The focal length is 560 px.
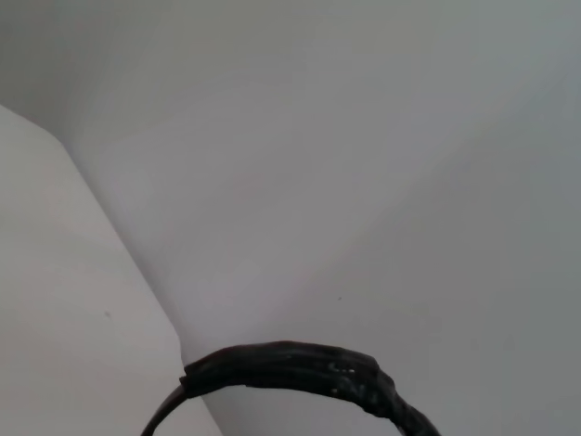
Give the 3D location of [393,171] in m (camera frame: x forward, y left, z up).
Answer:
(0.538, -0.099, 0.045)

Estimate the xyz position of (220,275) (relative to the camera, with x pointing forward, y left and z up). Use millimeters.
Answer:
(605, 75, -61)

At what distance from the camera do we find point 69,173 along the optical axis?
29.07 inches

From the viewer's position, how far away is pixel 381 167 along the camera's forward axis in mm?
547

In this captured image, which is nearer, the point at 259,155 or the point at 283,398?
the point at 283,398

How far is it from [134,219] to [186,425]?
1.019ft

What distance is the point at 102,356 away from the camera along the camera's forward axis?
0.450 meters

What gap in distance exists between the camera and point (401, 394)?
1.531 feet

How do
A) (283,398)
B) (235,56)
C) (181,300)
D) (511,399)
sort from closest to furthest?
(511,399), (283,398), (181,300), (235,56)

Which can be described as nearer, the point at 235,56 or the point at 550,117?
the point at 550,117

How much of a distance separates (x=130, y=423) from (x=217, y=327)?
0.183m

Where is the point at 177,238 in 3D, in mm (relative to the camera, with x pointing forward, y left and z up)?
(653, 130, -24)

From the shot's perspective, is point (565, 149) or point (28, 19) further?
point (28, 19)

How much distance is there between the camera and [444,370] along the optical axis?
456mm

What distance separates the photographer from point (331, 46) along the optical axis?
0.630 meters

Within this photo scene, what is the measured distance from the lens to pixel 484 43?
535mm

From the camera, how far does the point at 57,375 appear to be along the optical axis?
39.0 cm

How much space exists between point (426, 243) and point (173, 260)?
29.6 cm

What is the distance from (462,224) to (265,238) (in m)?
0.204

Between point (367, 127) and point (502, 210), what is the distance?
0.165 meters

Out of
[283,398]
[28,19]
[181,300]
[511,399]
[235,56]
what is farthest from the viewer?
[28,19]

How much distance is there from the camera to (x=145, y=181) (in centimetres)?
71.5

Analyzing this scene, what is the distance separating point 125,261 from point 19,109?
431 millimetres
